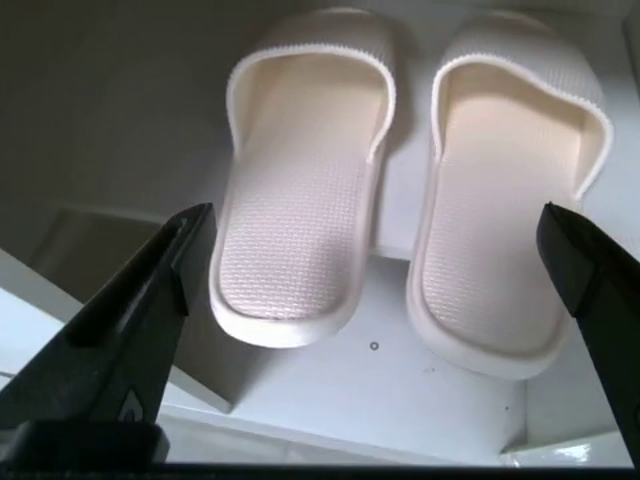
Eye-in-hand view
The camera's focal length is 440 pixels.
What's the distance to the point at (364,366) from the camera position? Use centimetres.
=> roughly 43.2 centimetres
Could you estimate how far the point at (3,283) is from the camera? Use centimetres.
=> roughly 17.5 centimetres
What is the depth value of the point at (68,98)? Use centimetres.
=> roughly 30.3 centimetres
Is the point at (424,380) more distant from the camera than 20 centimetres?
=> yes
